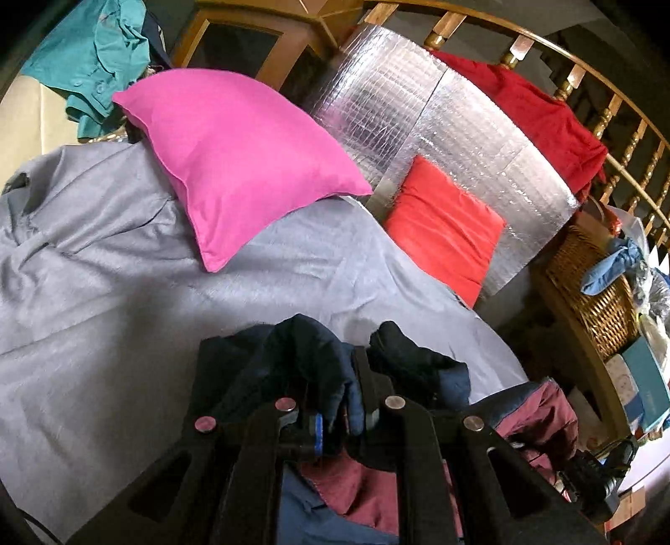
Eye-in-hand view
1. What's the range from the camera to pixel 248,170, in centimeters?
26.9 centimeters
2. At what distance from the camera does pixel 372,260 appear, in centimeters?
48.2 centimeters
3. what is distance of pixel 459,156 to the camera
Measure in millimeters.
700 millimeters
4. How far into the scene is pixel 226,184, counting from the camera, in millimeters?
255 millimeters
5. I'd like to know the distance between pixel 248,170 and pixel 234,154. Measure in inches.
1.1 inches
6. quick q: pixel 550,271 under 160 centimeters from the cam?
yes
